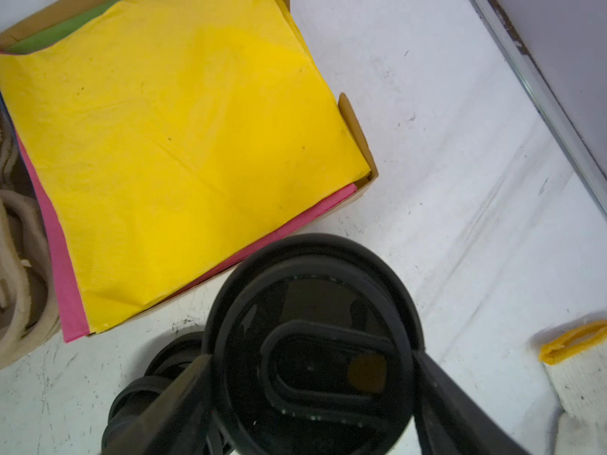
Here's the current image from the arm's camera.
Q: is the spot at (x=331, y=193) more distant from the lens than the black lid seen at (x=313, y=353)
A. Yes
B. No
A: A
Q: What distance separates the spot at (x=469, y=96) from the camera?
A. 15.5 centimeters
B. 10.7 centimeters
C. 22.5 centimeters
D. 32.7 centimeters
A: C
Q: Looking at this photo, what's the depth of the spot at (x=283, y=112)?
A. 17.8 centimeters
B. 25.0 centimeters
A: A
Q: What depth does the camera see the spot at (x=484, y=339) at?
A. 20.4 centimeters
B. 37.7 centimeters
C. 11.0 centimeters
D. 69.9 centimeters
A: A
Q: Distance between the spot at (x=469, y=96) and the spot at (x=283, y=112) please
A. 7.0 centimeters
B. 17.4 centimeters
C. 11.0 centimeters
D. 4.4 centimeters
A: B
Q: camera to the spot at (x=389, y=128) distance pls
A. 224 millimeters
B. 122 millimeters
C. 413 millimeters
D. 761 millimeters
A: A
